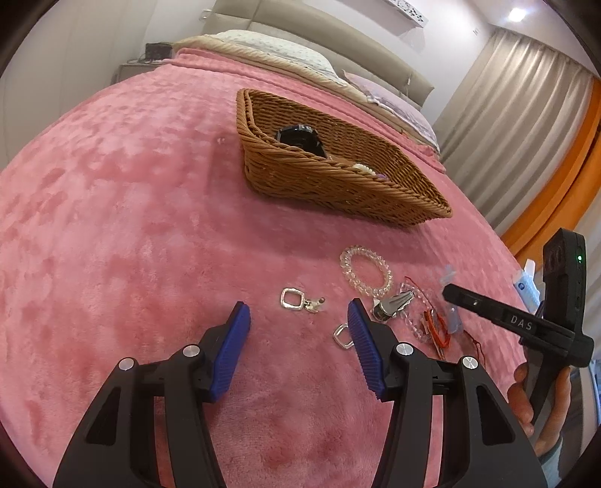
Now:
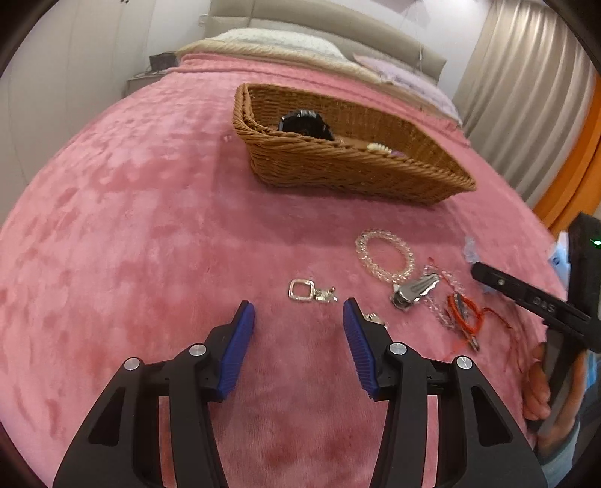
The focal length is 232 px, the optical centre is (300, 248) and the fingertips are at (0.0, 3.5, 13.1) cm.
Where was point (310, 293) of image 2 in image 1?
[300, 303]
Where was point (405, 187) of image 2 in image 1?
[386, 209]
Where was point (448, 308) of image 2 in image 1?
[425, 321]
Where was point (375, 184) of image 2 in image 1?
[359, 204]
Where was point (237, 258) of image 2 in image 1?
[231, 263]
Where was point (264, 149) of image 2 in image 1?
[266, 159]
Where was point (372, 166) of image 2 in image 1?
[361, 187]
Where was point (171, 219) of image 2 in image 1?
[164, 217]
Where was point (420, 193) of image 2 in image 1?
[398, 216]
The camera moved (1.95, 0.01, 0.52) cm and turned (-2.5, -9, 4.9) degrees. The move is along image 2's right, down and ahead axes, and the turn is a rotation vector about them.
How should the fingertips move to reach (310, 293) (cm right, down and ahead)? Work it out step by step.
Same point in image 1: (300, 303)
Lens distortion: small
Corrected for the turn = (300, 303) rotated by (2.5, 9, -4.9) degrees = (341, 291)
Parallax in x = 341 − 310 = 31 px
Pixels from centre = 341 − 300 = 41 px
Depth = (focal length × move right − pixels from centre × move ahead) ÷ parallax = (232 × 1.95 − 41 × 0.52) ÷ 31 = (452.4 − 21.32) ÷ 31 = 431.08 ÷ 31 = 13.9 cm
Right of the camera = (x − centre x) × depth ÷ focal length = (310 − 300) × 13.9 ÷ 232 = 0.6 cm
Down from the camera = (y − centre y) × depth ÷ focal length = (293 − 248) × 13.9 ÷ 232 = 2.7 cm
Offset = (right, down, depth) − fingertips = (0.6, 2.7, 13.9) − (0.0, 3.5, 13.1) = (0.6, -0.8, 0.8) cm
Between the fingers? maybe
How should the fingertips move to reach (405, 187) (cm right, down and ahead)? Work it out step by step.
Same point in image 1: (386, 209)
Lens distortion: too large to triangulate
Estimated depth ≈ 22.2 cm
Right of the camera ≈ 11.1 cm
Down from the camera ≈ -6.5 cm
Offset = (right, down, depth) − fingertips = (11.1, -6.5, 22.2) − (0.0, 3.5, 13.1) = (11.1, -10.0, 9.1) cm
Between the fingers? no
